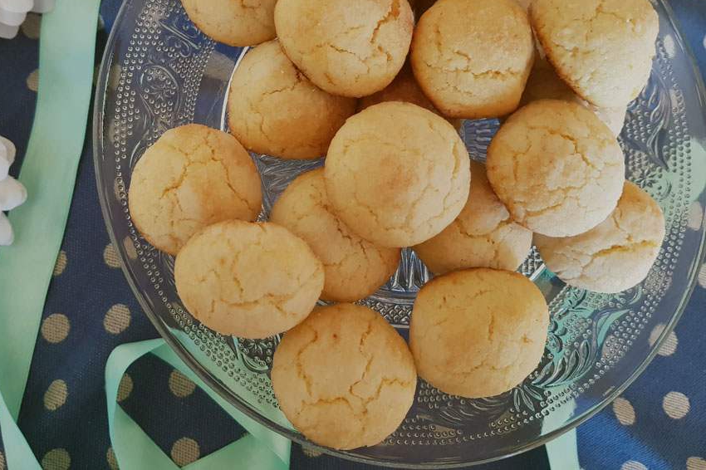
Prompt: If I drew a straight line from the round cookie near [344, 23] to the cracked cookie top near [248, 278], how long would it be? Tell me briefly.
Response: About 95 mm.

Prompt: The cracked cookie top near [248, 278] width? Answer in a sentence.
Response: I'd say 51 mm.

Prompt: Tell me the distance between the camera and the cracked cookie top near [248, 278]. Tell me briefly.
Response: Close to 367 mm.

